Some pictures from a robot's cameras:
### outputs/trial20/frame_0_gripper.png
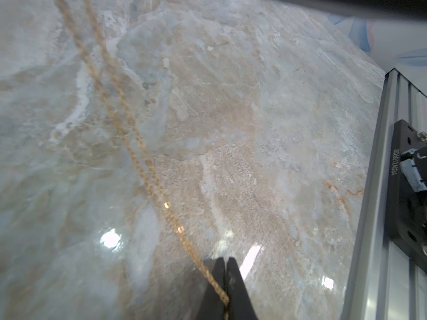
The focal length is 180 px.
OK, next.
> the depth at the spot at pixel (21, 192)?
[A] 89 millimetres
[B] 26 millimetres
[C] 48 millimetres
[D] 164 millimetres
A
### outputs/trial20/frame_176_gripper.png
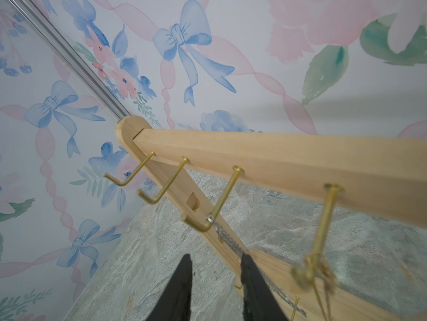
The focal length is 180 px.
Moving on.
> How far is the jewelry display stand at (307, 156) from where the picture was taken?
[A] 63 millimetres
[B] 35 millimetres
A
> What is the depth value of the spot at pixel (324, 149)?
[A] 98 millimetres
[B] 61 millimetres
B
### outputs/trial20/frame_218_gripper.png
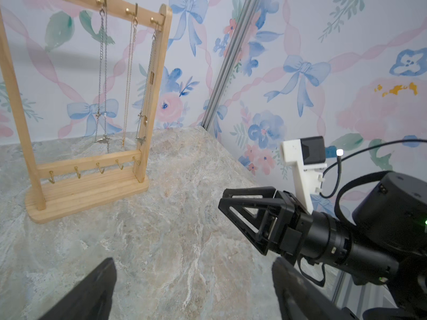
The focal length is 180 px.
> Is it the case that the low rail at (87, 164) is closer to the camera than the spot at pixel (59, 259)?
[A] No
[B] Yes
A
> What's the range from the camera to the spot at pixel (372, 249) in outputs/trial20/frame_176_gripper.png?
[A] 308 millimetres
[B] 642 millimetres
A
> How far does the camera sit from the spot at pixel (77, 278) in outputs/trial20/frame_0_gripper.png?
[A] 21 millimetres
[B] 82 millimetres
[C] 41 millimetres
B
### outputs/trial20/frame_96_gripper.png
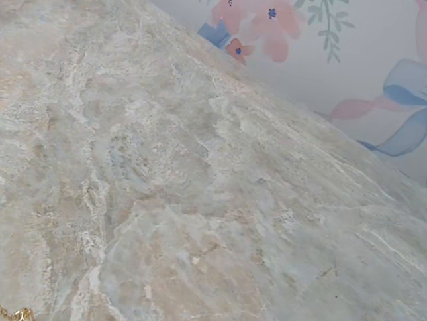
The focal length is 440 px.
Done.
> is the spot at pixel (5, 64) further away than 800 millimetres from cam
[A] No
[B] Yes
A
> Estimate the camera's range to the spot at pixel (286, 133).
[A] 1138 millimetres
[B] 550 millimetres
B
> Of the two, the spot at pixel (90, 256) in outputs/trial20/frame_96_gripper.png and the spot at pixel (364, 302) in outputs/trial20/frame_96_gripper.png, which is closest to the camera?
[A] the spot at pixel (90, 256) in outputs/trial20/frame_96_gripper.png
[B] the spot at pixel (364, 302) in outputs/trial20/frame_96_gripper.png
A
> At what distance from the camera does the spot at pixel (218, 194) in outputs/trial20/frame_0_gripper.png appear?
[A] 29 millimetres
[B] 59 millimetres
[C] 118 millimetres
C
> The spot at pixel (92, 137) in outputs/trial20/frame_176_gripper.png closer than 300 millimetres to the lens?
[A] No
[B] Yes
A
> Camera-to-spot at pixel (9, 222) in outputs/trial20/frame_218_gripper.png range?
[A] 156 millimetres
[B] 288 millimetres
B
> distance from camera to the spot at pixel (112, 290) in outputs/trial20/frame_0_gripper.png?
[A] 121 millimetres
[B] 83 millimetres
B
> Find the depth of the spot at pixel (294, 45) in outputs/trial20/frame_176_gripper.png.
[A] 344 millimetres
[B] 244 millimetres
B
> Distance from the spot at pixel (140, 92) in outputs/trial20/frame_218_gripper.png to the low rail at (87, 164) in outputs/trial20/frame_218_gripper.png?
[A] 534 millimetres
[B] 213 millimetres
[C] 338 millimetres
C
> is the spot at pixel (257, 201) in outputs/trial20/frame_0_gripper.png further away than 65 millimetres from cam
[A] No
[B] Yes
B
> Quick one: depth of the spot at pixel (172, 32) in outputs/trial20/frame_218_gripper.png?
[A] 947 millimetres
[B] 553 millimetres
B
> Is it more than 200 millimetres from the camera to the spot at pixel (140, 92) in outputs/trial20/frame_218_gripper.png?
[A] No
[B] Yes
B
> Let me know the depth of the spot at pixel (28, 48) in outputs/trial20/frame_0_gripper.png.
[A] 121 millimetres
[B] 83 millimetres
A
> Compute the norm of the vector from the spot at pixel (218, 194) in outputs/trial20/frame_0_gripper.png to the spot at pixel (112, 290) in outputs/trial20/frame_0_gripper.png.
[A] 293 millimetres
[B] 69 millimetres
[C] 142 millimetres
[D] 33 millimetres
B
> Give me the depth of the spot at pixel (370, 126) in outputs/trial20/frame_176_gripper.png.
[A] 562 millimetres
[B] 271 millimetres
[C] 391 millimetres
B
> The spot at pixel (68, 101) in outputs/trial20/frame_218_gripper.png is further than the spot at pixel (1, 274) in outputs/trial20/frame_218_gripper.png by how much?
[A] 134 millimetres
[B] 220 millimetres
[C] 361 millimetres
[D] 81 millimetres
B
